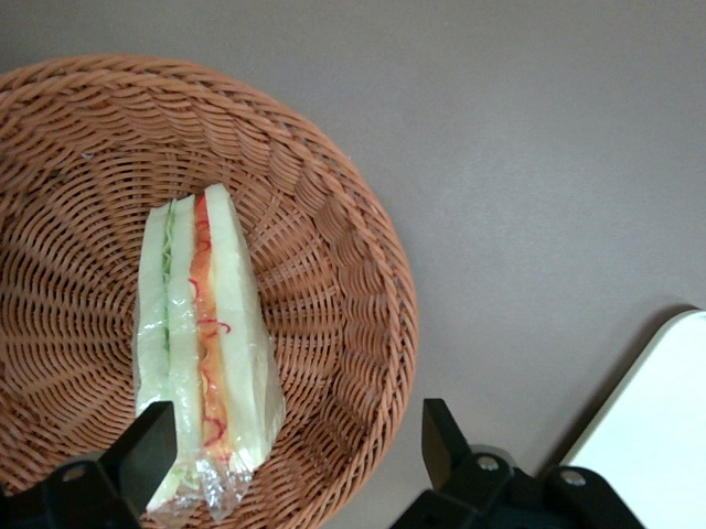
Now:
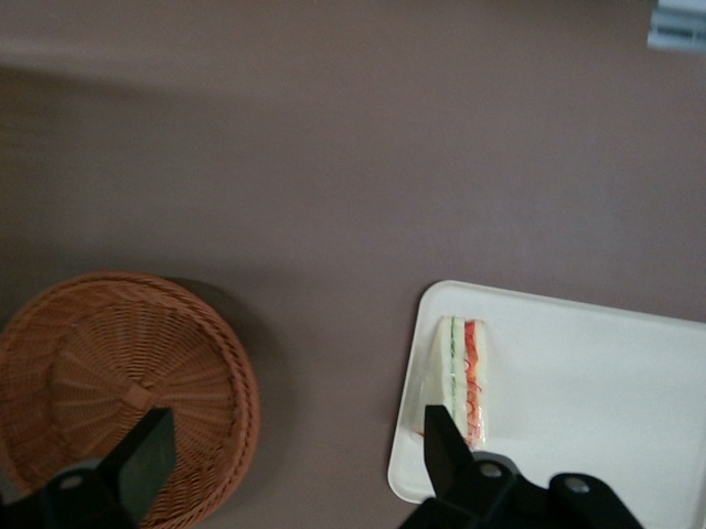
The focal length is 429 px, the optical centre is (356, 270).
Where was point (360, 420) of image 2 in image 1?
hidden
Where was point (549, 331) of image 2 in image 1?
out of view
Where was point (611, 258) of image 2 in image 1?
out of view
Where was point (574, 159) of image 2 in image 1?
out of view
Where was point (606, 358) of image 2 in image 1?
out of view
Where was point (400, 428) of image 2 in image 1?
hidden
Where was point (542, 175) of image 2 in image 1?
out of view
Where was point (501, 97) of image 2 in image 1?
out of view
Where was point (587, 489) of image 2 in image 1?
on the gripper
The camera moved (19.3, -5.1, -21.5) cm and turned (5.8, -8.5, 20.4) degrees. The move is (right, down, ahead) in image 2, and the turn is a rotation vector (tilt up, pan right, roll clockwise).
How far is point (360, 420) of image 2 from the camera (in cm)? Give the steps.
In image 1: hidden, so can't triangulate
Estimated depth ≈ 50.1 cm
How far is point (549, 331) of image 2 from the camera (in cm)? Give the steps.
In image 1: out of view, so can't triangulate
Estimated depth ≈ 48.8 cm
